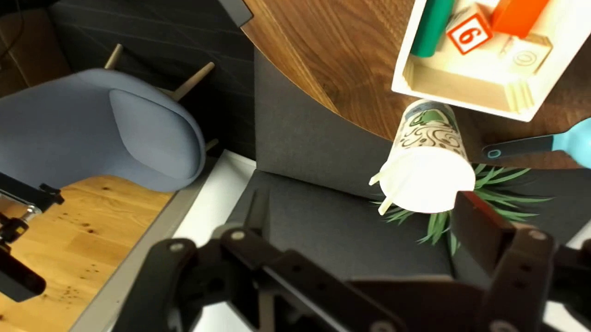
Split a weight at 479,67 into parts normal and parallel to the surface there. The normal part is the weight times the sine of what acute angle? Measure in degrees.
87
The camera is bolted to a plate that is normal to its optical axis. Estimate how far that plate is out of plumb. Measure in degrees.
43
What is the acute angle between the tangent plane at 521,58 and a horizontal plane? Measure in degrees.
14
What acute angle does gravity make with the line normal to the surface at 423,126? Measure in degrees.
84
